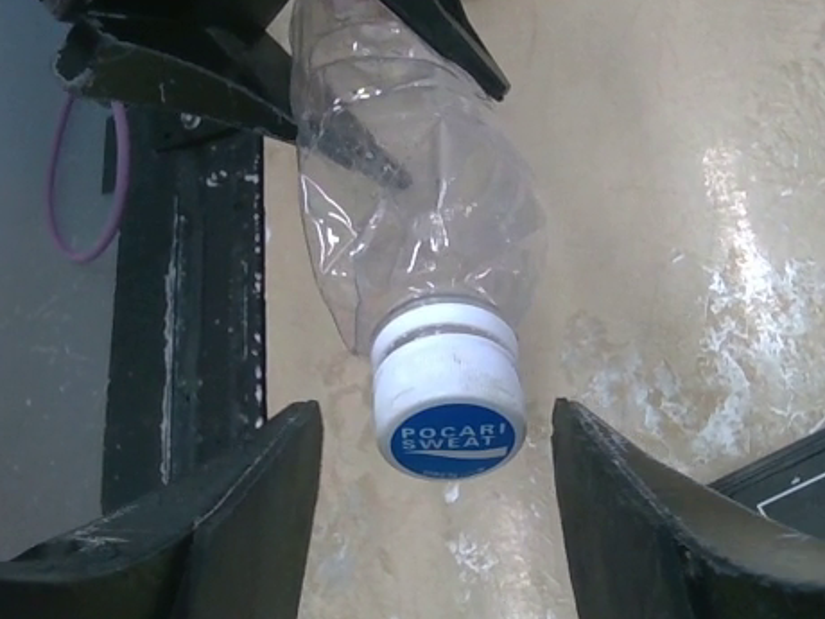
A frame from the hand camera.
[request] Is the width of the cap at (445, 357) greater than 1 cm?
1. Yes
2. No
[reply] 1
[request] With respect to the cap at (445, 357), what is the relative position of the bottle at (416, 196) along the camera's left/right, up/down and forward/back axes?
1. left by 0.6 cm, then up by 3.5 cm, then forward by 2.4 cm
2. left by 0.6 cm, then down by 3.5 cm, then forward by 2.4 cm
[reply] 1
